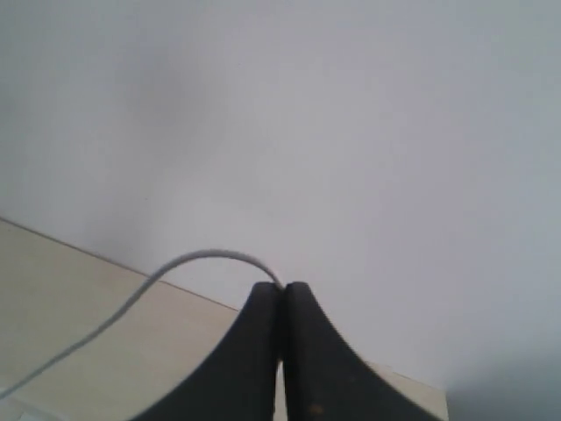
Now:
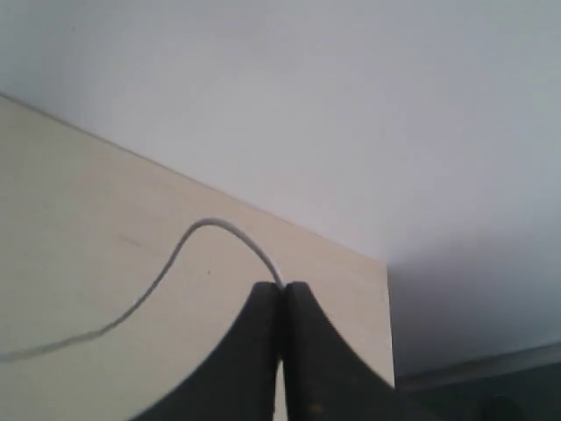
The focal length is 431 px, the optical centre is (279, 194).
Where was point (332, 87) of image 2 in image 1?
[355, 224]
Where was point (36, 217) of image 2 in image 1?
[113, 357]
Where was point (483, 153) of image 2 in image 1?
[509, 270]
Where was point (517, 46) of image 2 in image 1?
[508, 180]
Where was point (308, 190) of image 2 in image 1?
[351, 314]
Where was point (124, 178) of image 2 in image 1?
[185, 315]
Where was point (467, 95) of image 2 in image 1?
[476, 221]
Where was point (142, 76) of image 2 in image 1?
[198, 229]
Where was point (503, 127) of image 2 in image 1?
[520, 246]
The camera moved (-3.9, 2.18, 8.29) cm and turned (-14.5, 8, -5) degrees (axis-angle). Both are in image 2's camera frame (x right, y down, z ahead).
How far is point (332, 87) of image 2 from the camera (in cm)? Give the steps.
Same point in image 1: (355, 224)
Lens distortion: small
Corrected for the turn = (355, 224) rotated by (14.5, -8, 5) degrees = (296, 118)
Shift in x = 296 - 332 = -36 px
Pixels from centre = 296 - 279 = 17 px
Depth = (focal length · move right - pixels from centre · move ahead) / shift = (431 · (-3.9) - 17 · 8.29) / (-36) = (-1680.9 - 140.93) / (-36) = -1821.83 / (-36) = 50.6 cm
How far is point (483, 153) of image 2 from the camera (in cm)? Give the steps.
Same point in image 1: (509, 270)
Lens distortion: small
Corrected for the turn = (509, 270) rotated by (14.5, -8, 5) degrees = (431, 175)
Shift in x = 431 - 483 = -52 px
Pixels from centre = 431 - 279 = 152 px
Depth = (focal length · move right - pixels from centre · move ahead) / shift = (431 · (-3.9) - 152 · 8.29) / (-52) = (-1680.9 - 1260.08) / (-52) = -2940.98 / (-52) = 56.6 cm
